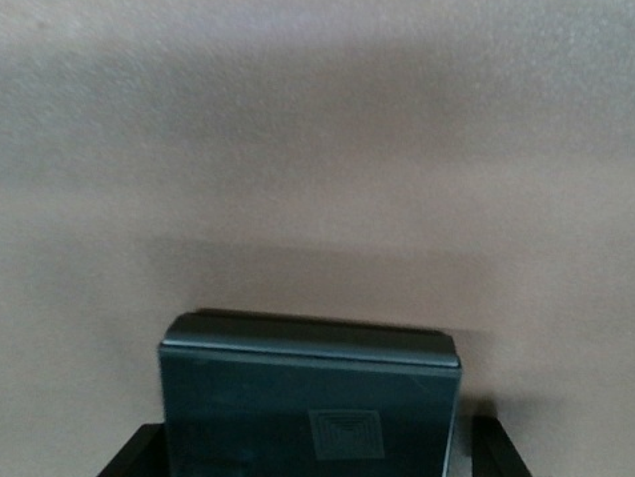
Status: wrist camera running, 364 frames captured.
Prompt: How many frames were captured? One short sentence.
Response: The camera captured 364 frames.

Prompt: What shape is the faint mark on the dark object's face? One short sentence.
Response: The mark is roughly square.

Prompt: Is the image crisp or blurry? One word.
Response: Blurry

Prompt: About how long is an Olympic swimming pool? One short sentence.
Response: An Olympic swimming pool is 50 metres long.

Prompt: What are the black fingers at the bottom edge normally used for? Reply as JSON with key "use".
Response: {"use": "gripping objects"}

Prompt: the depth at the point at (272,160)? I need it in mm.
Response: 123 millimeters

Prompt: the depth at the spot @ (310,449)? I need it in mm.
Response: 127 millimeters

